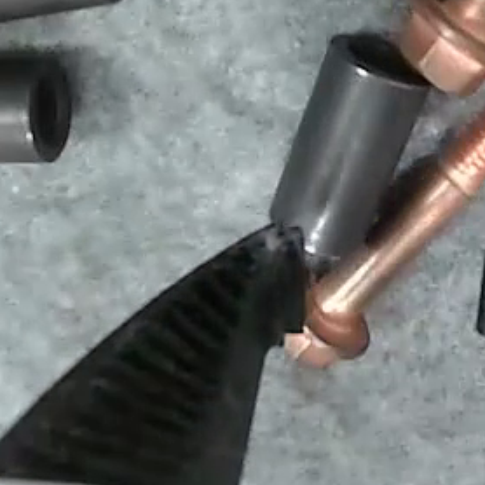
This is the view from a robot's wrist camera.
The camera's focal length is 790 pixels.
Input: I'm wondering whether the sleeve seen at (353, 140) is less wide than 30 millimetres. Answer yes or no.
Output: yes
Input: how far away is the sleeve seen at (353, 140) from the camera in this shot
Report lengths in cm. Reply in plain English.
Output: In this image, the depth of the sleeve seen at (353, 140) is roughly 12.5 centimetres.
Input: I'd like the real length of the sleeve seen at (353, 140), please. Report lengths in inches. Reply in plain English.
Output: From one end to the other, the sleeve seen at (353, 140) is roughly 1.6 inches.
